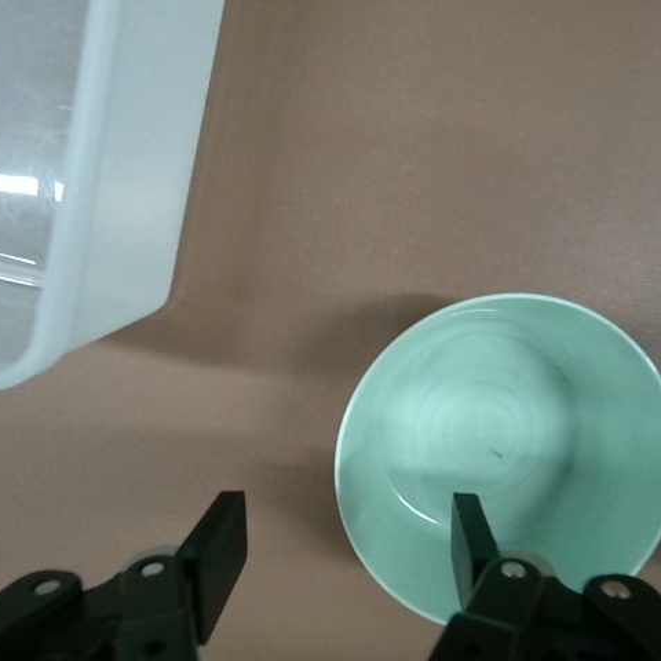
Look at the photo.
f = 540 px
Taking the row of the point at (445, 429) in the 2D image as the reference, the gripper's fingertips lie below it.
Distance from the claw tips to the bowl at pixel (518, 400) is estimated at 0.096 m.
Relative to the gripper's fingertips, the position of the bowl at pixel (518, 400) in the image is higher.
